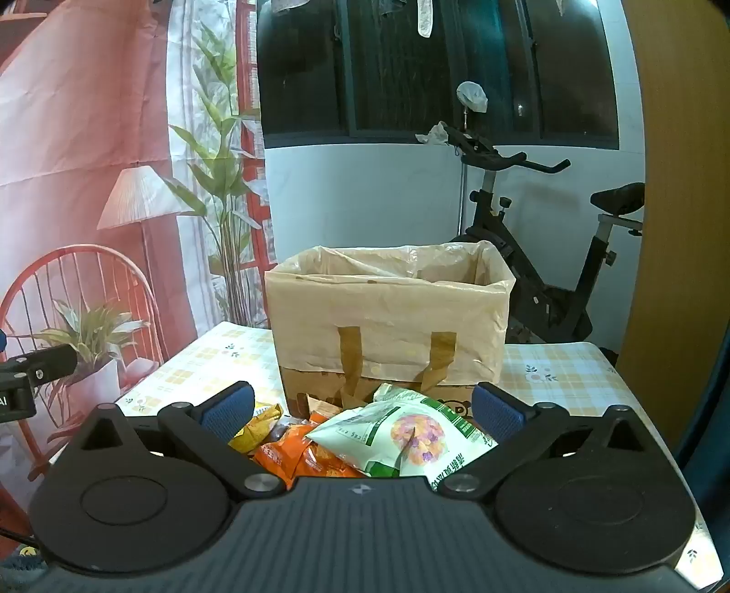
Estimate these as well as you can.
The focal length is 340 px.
- From point column 361, row 328, how far is point column 196, row 65 (inches)?
- Point column 196, row 65 lies at a distance from point column 361, row 328 of about 31.7 in.
- From the camera, how far is point column 480, row 23 (inches)?
- The estimated depth of point column 480, row 23 from the camera is 57.7 in.
- i need the depth for point column 196, row 65
In inches, please.
- In camera coordinates, point column 196, row 65 has a depth of 25.4 in.
